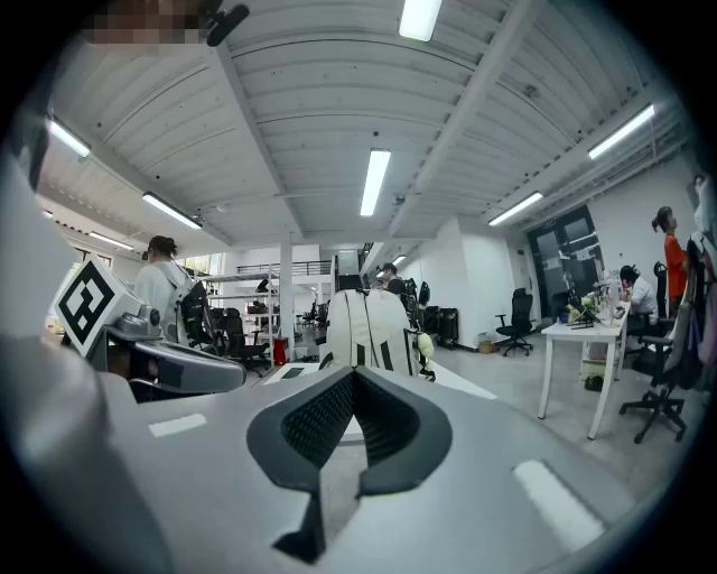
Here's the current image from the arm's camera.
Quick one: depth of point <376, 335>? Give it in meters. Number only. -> 0.57
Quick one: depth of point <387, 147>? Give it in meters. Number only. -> 1.66
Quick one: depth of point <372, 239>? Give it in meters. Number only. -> 3.86
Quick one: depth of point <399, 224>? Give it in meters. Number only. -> 3.36
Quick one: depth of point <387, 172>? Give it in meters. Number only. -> 2.09
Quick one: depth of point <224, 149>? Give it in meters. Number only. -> 1.29
